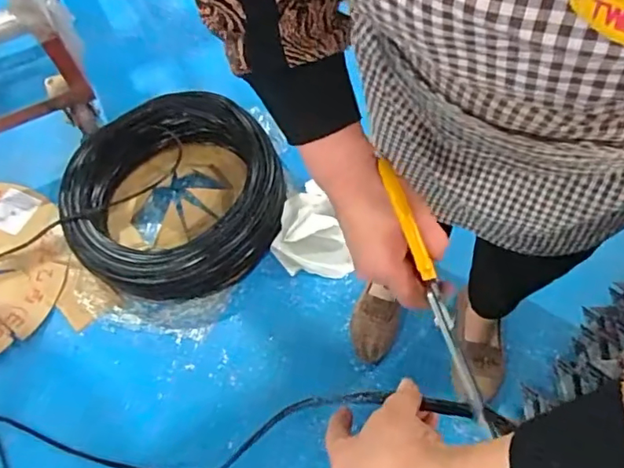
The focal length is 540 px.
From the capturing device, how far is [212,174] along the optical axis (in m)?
1.26

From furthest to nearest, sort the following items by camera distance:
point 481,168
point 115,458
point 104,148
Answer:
point 104,148
point 115,458
point 481,168

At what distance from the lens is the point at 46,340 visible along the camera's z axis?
3.708 feet

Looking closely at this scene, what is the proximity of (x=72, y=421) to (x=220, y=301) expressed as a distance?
1.196 ft

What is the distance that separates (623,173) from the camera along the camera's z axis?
1.658 ft

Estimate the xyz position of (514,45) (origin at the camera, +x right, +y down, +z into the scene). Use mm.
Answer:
(89, -83, 236)

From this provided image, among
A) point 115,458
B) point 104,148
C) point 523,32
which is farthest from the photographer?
point 104,148

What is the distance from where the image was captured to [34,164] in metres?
1.32

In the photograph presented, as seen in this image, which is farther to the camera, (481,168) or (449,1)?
(481,168)

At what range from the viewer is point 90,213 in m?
1.18

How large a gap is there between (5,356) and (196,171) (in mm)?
555

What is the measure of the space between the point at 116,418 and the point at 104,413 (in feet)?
0.10

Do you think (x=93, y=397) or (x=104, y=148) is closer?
(x=93, y=397)

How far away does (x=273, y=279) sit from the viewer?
1.15 meters

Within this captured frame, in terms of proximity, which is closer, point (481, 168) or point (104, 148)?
point (481, 168)

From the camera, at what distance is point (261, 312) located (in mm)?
1122

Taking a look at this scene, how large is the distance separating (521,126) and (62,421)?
3.400 ft

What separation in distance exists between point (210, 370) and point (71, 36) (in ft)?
2.47

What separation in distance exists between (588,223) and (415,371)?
0.52 m

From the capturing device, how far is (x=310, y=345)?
1.09 meters

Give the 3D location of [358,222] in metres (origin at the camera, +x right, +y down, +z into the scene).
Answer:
(0.034, -0.008, 0.392)

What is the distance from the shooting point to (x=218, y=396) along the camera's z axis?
3.439 feet

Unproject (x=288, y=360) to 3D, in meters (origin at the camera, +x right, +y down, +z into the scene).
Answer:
(-0.046, 0.253, 1.079)
